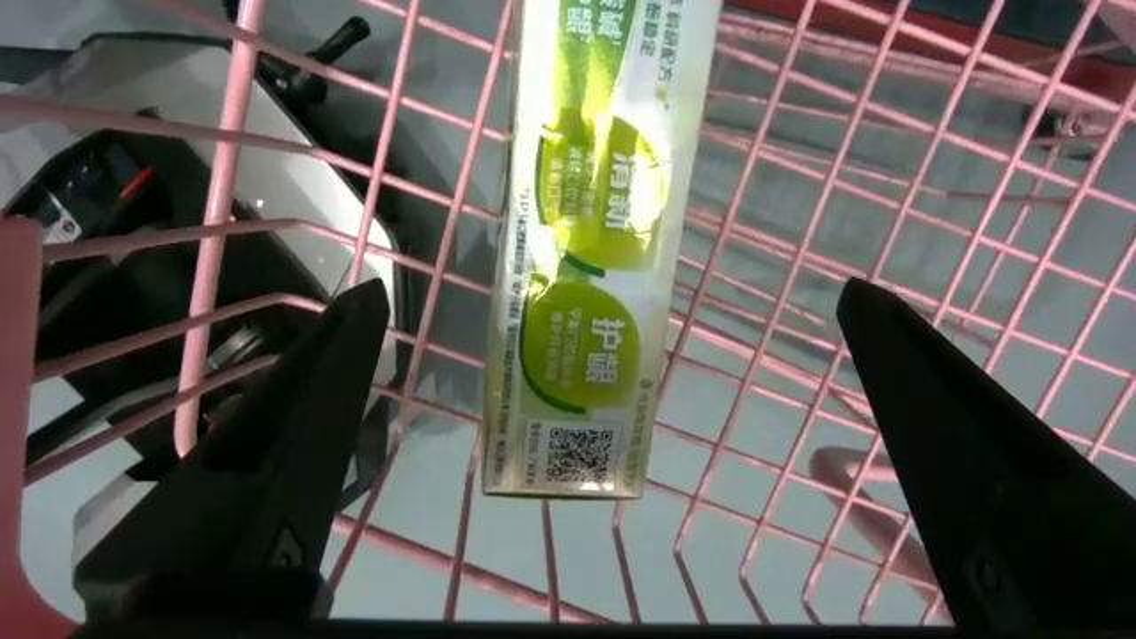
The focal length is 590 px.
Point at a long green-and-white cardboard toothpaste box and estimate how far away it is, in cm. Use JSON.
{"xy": [613, 73], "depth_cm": 13.3}
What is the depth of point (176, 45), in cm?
54.9
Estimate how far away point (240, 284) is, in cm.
59.5
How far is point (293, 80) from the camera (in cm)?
57.5
